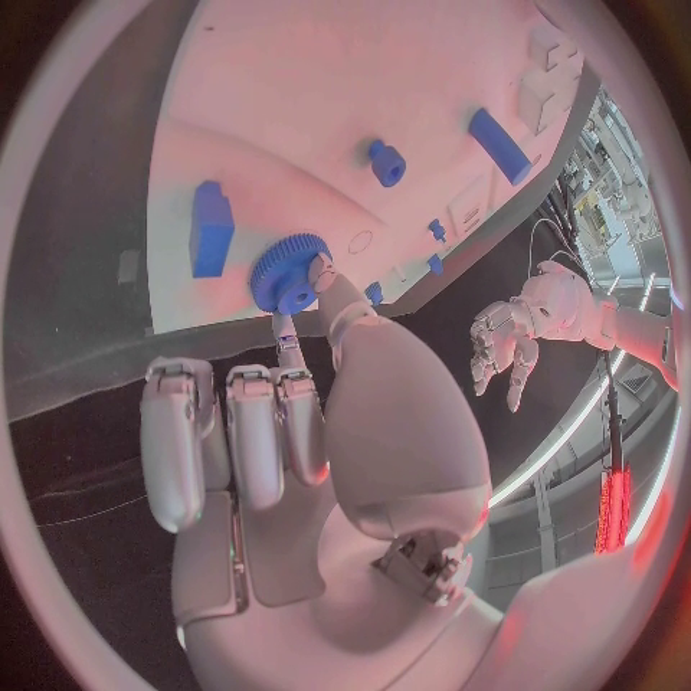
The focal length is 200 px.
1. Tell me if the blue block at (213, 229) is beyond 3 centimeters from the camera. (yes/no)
Yes
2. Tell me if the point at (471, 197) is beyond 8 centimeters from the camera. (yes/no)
Yes
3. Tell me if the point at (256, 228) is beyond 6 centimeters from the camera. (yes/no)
Yes
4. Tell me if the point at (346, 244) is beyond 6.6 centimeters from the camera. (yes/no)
Yes
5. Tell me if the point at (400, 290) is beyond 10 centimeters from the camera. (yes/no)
Yes
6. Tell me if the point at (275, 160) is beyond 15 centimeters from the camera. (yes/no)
No
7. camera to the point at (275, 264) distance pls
Around 10.8 centimeters
